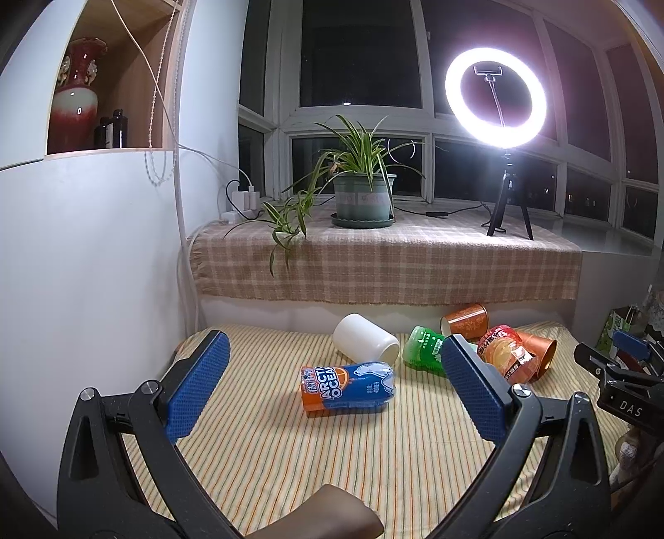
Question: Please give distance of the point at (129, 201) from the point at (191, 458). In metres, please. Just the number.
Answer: 0.396

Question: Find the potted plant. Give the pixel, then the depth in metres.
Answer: (363, 195), 0.506 metres

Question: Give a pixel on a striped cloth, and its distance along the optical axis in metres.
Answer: (316, 456), 0.236 metres

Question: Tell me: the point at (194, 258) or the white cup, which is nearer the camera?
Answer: white cup

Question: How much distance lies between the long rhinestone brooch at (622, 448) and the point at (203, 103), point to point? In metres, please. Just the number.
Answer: Can't see any long rhinestone brooch.

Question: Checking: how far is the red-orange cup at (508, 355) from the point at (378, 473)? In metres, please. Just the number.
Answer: 0.240

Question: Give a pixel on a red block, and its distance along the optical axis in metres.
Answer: Not in frame.

